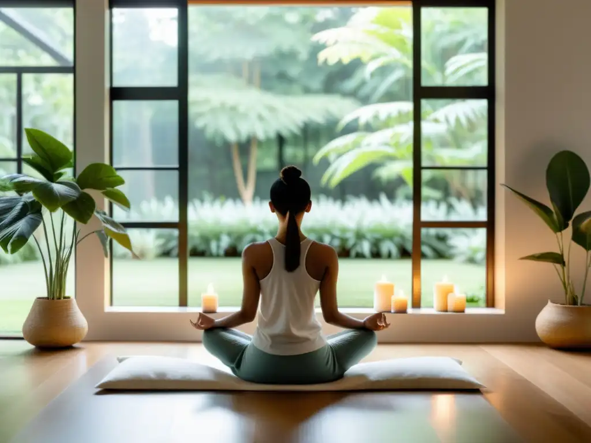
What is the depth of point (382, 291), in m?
3.87
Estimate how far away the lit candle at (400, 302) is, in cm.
382.0
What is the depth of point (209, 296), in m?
3.78
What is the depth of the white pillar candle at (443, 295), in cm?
387.1
